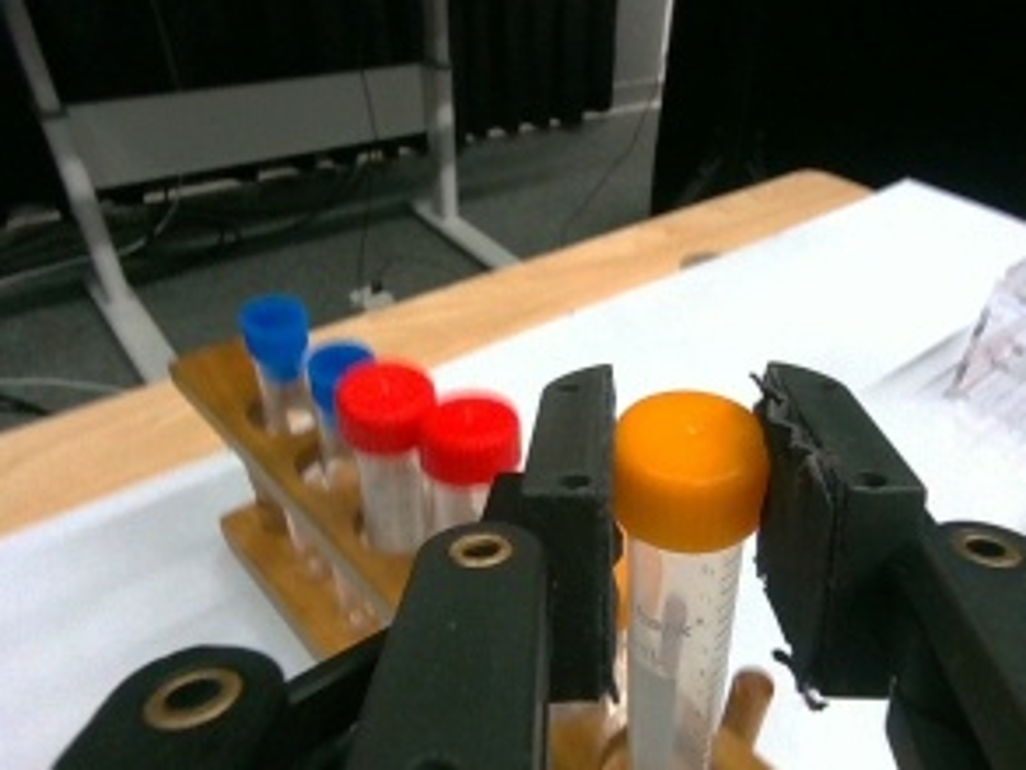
Relative to the blue cap near x=274, y=313, is the camera's pointing error a leftward one?
no
Suppose a lens blur is added that grows stronger with distance from the camera. Which of the orange-capped tube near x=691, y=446 or the blue cap near x=274, y=313 would be more blurred?
the blue cap
To bring the blue cap near x=274, y=313 into the middle of the view after focusing on the orange-capped tube, should I tell the operator to pan left or right?
left
When painting this scene from back to front, would the orange-capped tube be painted before the blue cap near x=274, y=313?
no
